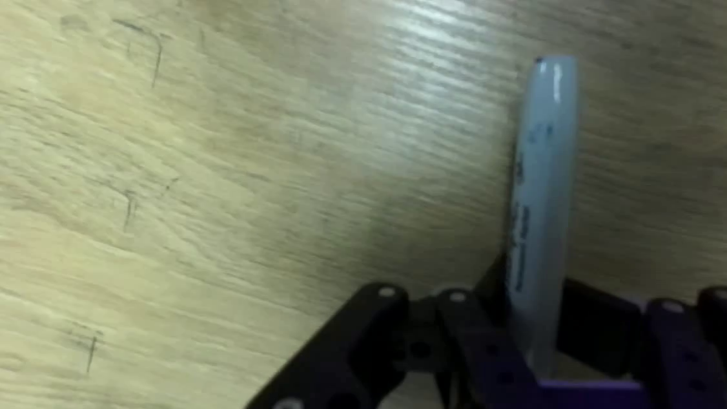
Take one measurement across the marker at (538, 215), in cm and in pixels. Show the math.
Real size ≈ 1.7 cm
Opposite edges: (508, 212), (569, 218)
Size in pixels = √((569 - 508)² + (218 - 212)²) = 61 px
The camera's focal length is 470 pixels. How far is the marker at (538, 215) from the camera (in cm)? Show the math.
Distance = focal length × real size / size in pixels = 470 × 1.7 / 61 = 13.1 cm
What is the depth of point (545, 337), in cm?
13.6
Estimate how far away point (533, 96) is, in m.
0.131
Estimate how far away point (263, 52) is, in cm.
16.9
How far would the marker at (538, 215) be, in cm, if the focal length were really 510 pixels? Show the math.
Distance = focal length × real size / size in pixels = 510 × 1.7 / 61 = 14.2 cm
